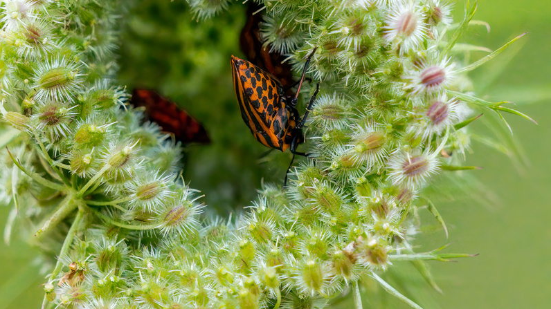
the depth at the cluster of buds? Reply in plain English.
In this image, the depth of the cluster of buds is roughly 6.7 centimetres.
How far should the jaws open to grab the orange and black striped insect located at column 270, row 105? Reply in plain English.
The real-world width of the orange and black striped insect located at column 270, row 105 is close to 0.8 centimetres.
Say the depth of the orange and black striped insect located at column 270, row 105. Reply in plain English.
As far as I can tell, the orange and black striped insect located at column 270, row 105 is 7.3 centimetres from the camera.
